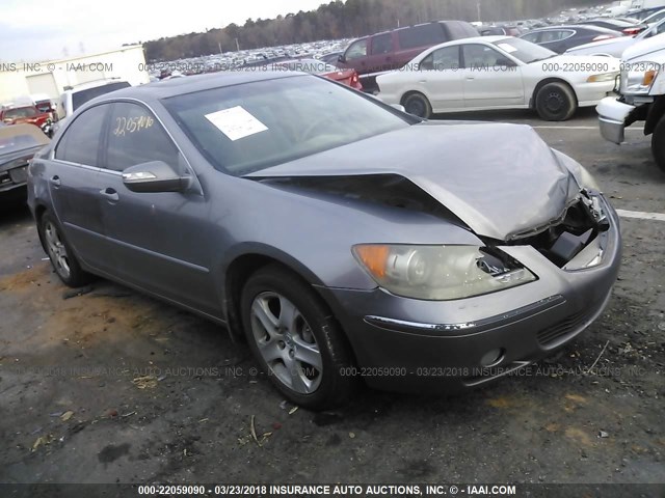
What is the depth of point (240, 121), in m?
3.430
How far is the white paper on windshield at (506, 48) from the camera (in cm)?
1024.2
